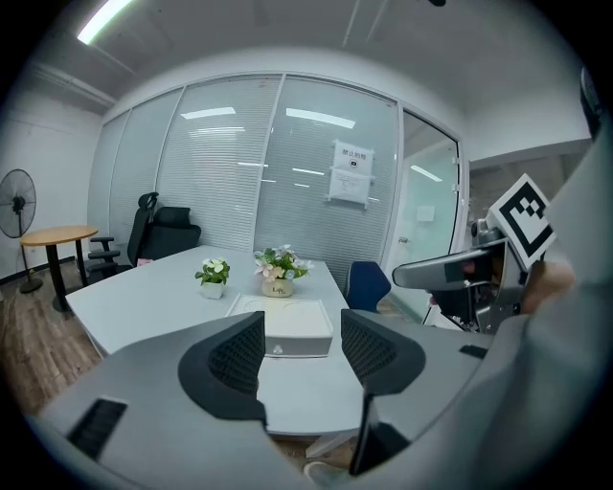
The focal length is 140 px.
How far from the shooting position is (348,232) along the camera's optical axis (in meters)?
1.128

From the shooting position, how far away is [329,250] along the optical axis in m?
1.140

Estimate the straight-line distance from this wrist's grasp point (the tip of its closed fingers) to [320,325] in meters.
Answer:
0.246

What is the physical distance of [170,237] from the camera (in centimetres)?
88.4

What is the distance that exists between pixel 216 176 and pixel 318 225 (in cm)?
90.9

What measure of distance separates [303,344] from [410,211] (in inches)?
94.00

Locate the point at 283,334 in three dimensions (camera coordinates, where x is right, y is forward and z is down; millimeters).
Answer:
(-46, 270, 192)

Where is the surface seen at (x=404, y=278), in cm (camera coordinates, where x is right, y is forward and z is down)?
(11.0, 14.0, 3.9)

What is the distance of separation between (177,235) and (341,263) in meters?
1.331

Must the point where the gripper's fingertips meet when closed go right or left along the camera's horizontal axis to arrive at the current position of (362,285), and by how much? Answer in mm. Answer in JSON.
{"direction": "right", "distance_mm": 380}

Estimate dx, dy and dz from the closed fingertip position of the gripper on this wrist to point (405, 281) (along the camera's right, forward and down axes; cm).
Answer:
(10.3, 3.0, -1.0)

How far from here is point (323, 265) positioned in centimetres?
102.1

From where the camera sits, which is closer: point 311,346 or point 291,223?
point 311,346

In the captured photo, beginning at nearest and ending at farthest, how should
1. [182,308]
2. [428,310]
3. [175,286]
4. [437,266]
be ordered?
[437,266] → [182,308] → [175,286] → [428,310]

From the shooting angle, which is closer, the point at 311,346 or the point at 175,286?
the point at 311,346

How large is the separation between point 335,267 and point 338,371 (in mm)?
935

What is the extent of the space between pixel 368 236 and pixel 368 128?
0.952 m

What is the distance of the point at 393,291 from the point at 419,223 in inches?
45.70

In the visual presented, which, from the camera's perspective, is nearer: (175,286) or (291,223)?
(175,286)

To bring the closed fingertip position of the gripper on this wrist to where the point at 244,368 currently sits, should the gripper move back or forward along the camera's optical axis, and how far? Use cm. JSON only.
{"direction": "back", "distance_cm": 4.9}

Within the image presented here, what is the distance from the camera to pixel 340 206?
1092 millimetres

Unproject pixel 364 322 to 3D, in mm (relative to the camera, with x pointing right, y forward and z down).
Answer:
(33, 72, 45)

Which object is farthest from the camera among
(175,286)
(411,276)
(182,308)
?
(175,286)

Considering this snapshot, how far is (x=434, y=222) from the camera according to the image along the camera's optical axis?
1.508m

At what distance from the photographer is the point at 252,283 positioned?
605mm

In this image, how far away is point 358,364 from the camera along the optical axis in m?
0.070

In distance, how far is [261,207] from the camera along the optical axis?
1.056 metres
